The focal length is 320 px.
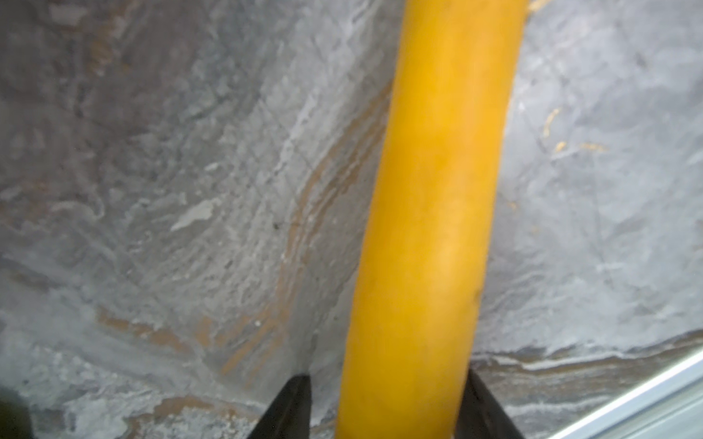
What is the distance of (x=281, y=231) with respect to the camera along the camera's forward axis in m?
0.07

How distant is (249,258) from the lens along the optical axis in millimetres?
75

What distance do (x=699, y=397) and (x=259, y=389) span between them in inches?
5.10

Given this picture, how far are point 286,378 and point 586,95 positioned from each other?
0.09m

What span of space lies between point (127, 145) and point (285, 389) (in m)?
0.07

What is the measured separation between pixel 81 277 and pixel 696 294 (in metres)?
0.15

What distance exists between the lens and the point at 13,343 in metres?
0.09

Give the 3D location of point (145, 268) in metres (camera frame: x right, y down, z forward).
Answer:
(-0.046, 0.010, 0.078)

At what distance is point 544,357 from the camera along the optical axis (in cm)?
8.4

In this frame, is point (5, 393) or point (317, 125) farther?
point (5, 393)

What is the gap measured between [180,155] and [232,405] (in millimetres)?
70

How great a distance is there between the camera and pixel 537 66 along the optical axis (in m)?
0.05

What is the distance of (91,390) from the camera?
0.325ft

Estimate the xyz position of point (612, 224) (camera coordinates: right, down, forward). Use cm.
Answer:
(5.7, 0.1, 6.5)

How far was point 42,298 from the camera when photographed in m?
0.08

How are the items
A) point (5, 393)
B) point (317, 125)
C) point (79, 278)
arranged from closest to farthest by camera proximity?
point (317, 125)
point (79, 278)
point (5, 393)

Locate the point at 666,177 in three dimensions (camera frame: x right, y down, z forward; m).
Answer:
(0.065, -0.008, 0.059)

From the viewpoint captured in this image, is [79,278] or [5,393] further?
[5,393]

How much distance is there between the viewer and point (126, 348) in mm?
90

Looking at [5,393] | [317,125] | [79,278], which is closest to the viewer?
[317,125]

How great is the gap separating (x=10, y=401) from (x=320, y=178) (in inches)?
4.42

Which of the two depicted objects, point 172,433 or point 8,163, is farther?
point 172,433

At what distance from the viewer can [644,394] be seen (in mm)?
89
